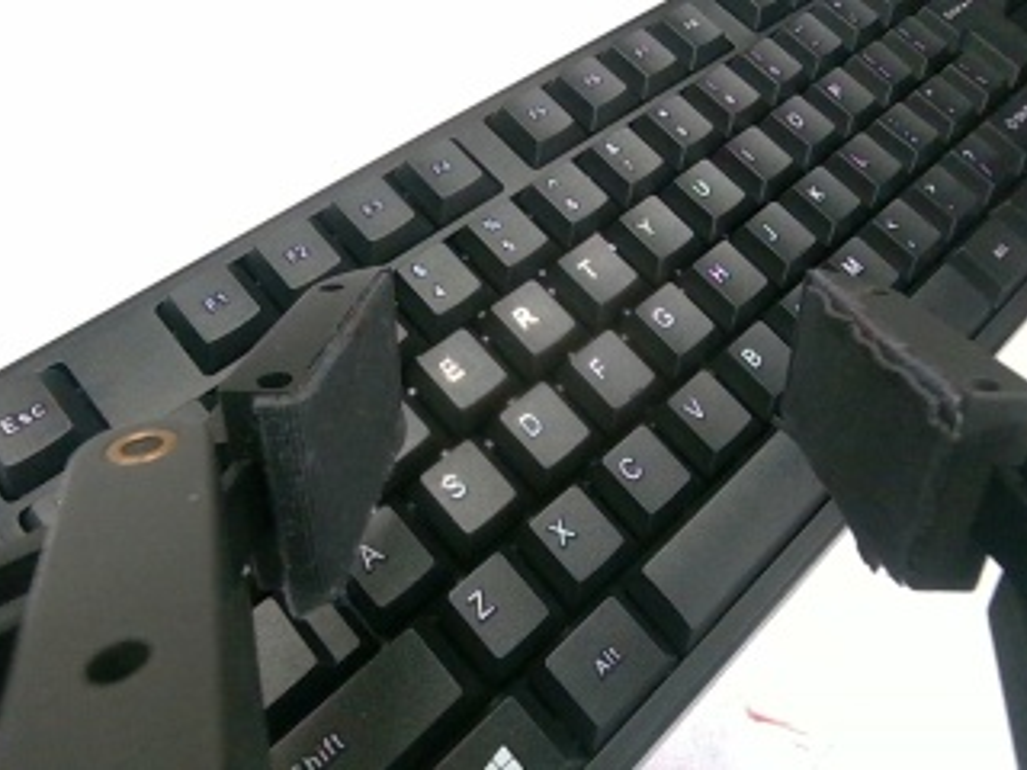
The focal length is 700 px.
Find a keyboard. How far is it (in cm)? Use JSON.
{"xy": [909, 145], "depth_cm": 18.4}
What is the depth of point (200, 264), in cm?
14.2
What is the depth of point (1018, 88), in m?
0.209
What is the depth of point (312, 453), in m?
0.080
